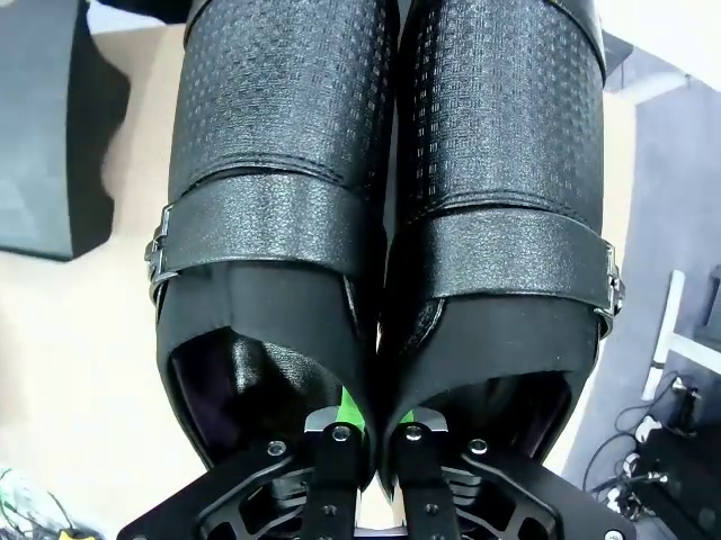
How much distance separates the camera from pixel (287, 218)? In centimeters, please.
Estimated at 10.5 centimeters.
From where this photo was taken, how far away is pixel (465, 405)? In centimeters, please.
It's roughly 12.6 centimeters from the lens.
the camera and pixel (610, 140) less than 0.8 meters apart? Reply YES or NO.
YES
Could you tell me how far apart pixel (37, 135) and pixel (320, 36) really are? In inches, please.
~12.1 inches
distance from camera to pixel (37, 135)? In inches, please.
I'd estimate 10.1 inches.
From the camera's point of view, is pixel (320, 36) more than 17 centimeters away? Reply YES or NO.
NO
